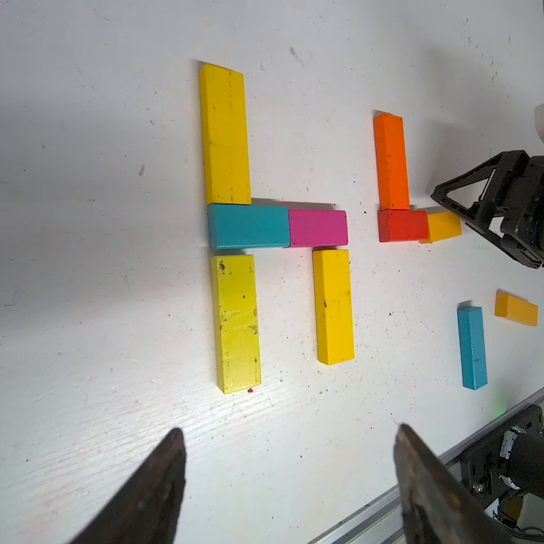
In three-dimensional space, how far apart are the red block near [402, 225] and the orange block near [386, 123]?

It's about 9.5 cm.

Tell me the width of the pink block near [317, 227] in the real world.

Something like 2.8 cm.

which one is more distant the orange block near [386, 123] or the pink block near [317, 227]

I'd go with the orange block.

